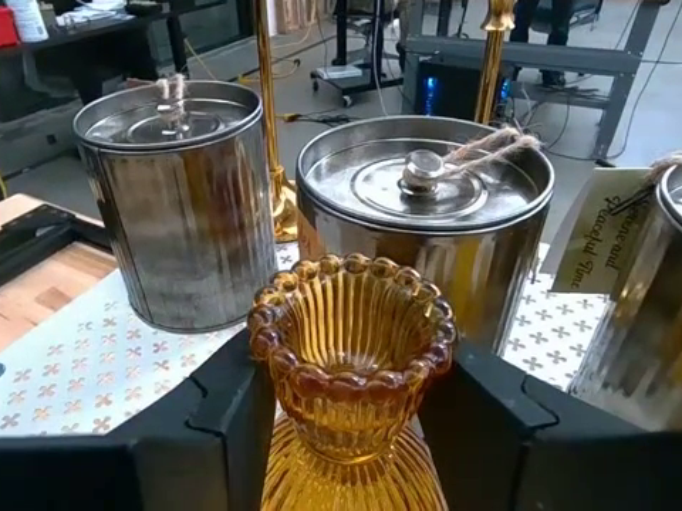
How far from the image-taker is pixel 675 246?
11.5cm

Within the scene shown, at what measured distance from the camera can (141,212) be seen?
0.543 ft

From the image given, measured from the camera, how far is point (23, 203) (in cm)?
59.3

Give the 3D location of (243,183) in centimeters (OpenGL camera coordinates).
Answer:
(-3.8, 2.8, -18.0)

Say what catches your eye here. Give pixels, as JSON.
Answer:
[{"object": "amber holder", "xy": [350, 372]}]

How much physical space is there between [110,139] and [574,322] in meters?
0.22

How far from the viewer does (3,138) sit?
2731mm

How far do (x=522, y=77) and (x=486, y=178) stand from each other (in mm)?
3394

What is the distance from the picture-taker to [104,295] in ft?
0.73

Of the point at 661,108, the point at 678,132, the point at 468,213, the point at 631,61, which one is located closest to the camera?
the point at 468,213

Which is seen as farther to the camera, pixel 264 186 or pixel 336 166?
pixel 264 186

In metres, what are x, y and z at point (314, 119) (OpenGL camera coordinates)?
(-0.199, 1.001, -3.408)

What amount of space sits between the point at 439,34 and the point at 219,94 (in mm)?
3143

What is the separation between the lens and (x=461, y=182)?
0.14m

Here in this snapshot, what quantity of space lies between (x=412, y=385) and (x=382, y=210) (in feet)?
0.18

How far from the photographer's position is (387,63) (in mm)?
3703

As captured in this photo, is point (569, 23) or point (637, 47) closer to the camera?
point (637, 47)

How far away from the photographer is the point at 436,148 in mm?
154
